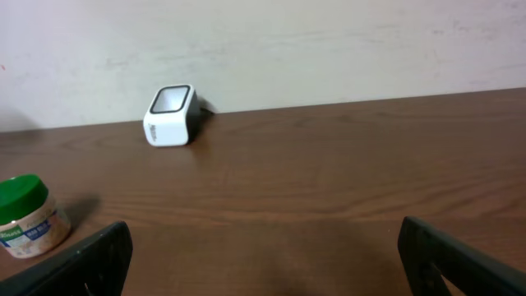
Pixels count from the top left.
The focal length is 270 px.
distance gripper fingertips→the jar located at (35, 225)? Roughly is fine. approx. 34 cm
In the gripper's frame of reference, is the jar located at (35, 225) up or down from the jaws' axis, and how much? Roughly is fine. 14 cm down
